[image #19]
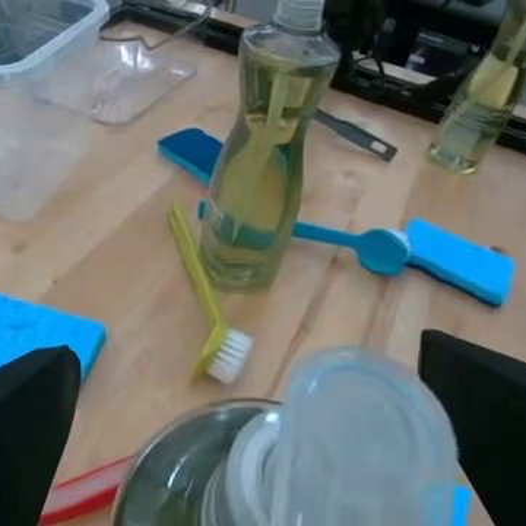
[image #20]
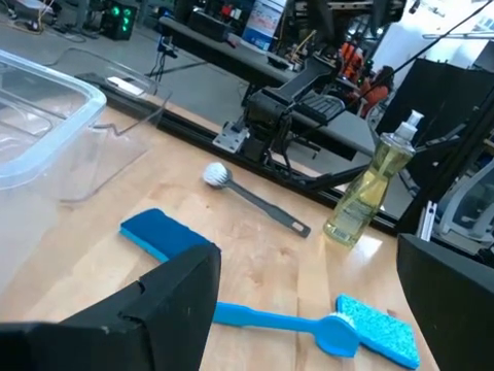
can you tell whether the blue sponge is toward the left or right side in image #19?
Left.
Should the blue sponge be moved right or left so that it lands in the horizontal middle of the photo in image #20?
Left.
